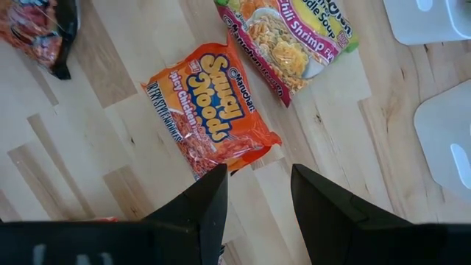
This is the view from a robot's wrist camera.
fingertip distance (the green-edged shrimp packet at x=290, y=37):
0.181 metres
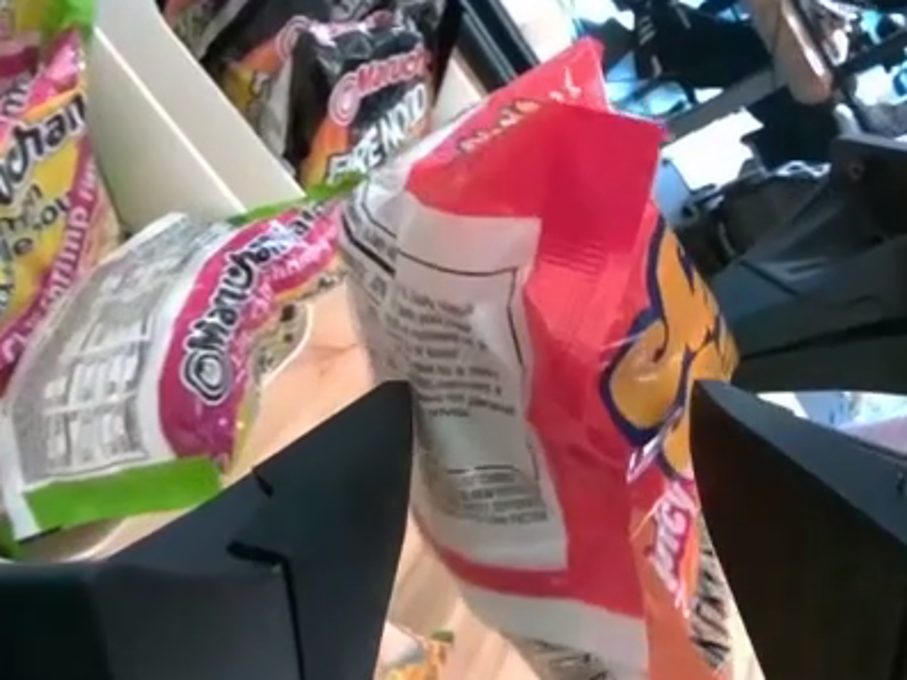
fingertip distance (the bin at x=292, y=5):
0.270 metres
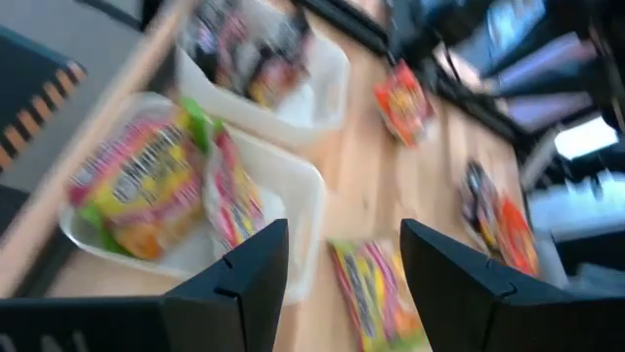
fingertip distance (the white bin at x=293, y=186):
0.261 metres
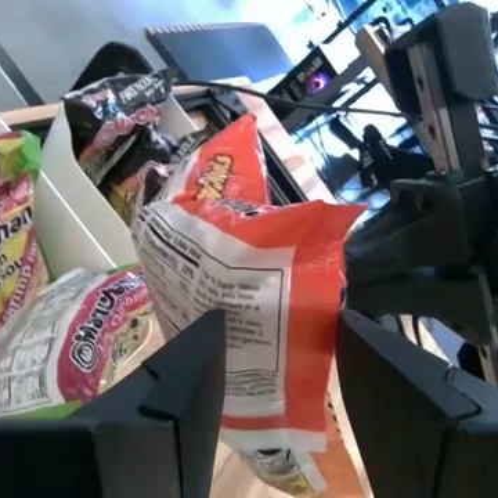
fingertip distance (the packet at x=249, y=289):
0.014 metres
